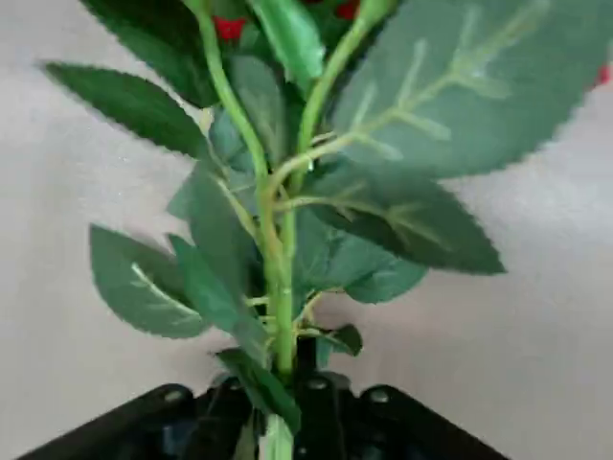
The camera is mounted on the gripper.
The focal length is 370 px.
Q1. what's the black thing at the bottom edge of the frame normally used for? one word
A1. Gripping

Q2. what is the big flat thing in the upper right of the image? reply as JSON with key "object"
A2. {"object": "leaf"}

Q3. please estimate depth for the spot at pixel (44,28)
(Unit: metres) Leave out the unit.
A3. 0.154

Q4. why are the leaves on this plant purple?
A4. They're not purple, they're green.

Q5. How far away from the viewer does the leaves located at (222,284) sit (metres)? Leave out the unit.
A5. 0.121

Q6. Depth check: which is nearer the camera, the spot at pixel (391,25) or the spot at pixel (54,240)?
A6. spot at pixel (391,25)

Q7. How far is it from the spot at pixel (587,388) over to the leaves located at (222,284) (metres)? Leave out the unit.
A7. 0.182

